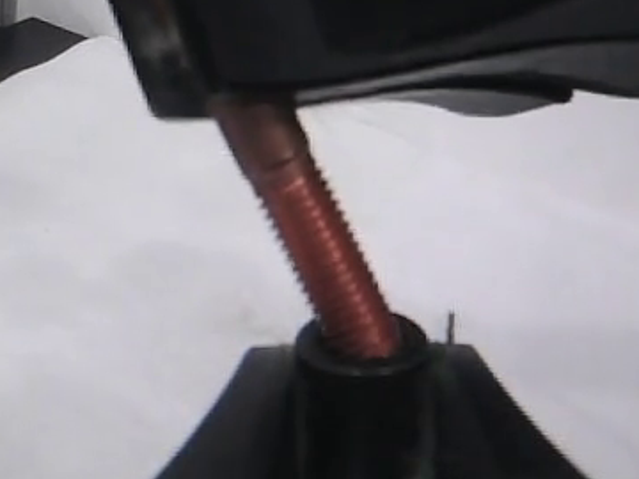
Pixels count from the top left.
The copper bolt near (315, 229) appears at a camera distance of 10 centimeters.
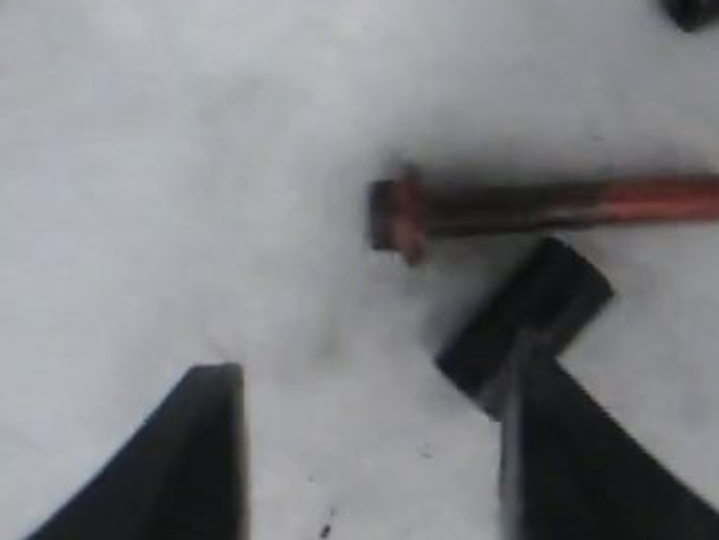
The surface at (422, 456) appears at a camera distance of 21 centimeters.
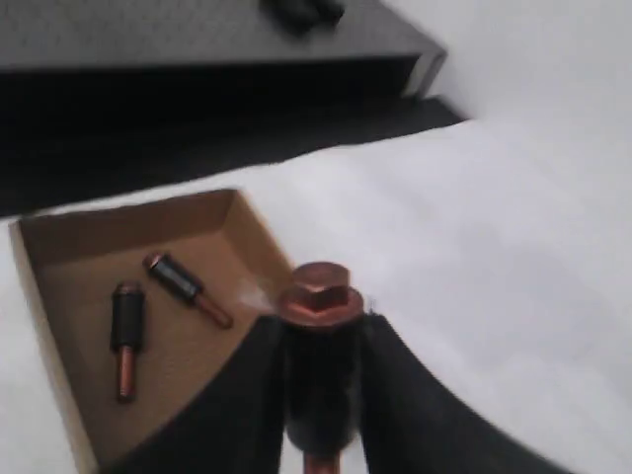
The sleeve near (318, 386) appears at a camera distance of 10 centimeters.
